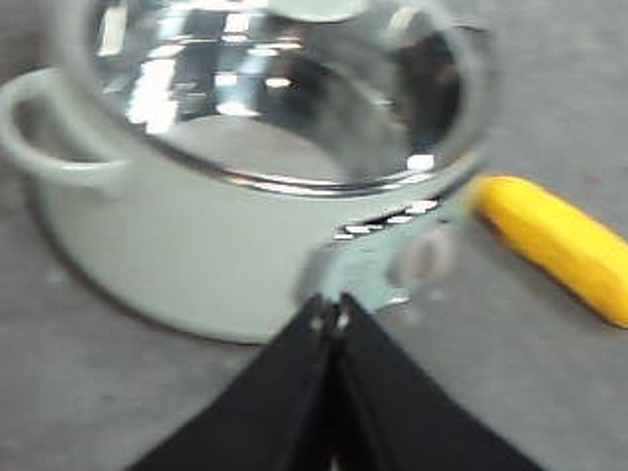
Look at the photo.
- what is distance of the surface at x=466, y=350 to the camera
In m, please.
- ~0.530 meters.
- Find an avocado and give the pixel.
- I can't tell, because I don't see any avocado.
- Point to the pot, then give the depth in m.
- x=219, y=231, 0.409 meters
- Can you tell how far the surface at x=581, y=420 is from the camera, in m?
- ~0.517 meters.
